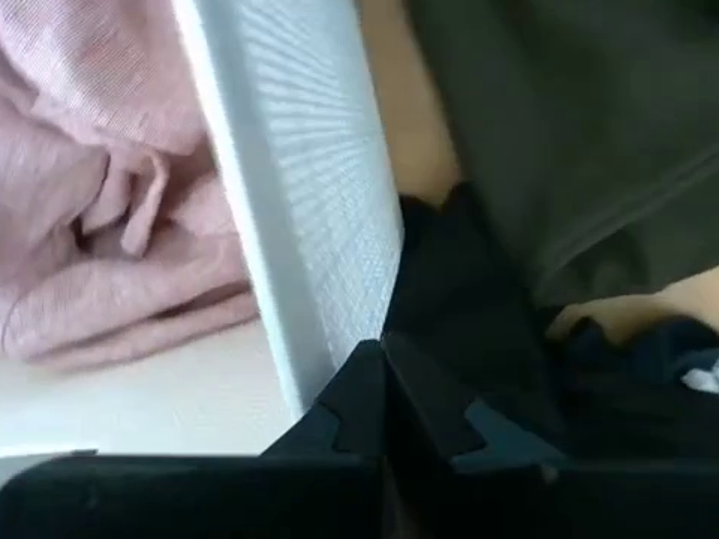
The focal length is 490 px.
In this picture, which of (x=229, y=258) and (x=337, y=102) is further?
(x=229, y=258)

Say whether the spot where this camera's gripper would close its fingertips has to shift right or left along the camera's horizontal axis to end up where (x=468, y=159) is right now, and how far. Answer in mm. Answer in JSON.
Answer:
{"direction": "right", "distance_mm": 49}

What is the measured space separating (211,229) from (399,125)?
4.69 inches

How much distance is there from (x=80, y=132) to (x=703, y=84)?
0.859ft

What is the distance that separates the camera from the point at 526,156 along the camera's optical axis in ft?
0.774

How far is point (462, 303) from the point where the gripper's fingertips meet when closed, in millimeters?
135

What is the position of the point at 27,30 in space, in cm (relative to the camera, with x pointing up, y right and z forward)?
(9.2, -12.8, 18.1)

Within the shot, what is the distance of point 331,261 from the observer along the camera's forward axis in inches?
5.04

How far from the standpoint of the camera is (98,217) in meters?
0.251

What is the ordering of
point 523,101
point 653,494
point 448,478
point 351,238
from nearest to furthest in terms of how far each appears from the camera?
point 653,494 → point 448,478 → point 351,238 → point 523,101

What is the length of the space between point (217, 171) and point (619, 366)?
0.225 m

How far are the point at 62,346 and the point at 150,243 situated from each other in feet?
0.233

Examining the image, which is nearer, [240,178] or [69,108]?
[240,178]

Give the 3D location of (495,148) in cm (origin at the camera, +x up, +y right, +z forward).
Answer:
(5.9, 6.7, 24.2)

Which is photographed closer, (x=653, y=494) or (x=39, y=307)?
(x=653, y=494)

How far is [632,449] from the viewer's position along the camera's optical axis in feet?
0.746

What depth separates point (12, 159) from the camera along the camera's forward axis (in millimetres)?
206

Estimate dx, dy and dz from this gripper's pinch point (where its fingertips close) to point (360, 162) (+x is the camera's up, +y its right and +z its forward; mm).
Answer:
(62, -6, 82)

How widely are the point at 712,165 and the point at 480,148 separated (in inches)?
3.81

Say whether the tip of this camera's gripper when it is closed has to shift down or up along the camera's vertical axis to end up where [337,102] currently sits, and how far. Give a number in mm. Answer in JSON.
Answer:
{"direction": "up", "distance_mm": 78}

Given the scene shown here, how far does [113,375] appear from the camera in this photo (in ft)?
0.818

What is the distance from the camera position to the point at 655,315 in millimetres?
276

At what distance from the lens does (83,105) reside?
0.630 feet

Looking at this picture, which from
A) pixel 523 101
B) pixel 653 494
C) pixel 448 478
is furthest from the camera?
pixel 523 101

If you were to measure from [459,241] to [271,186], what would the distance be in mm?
166

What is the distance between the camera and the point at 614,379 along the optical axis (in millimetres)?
243

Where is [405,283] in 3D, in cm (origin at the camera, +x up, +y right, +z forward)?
(-0.7, 2.3, 24.7)
